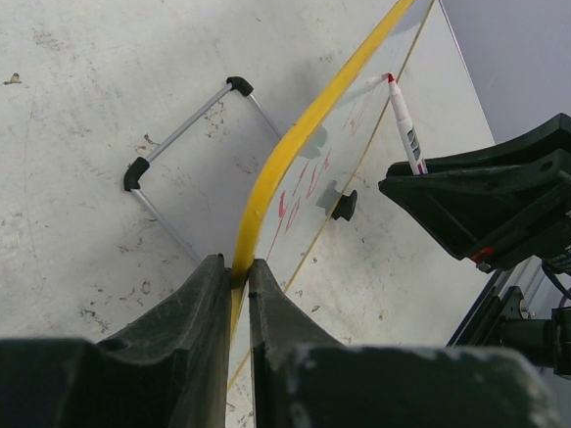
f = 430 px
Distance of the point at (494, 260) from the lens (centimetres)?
30.7 centimetres
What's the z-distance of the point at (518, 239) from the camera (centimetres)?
29.3 centimetres
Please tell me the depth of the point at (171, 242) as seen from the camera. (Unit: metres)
0.312 metres
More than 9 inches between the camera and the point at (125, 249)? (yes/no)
yes
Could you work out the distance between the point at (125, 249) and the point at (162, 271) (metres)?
0.032 metres
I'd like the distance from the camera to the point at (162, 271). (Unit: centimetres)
30.3 centimetres
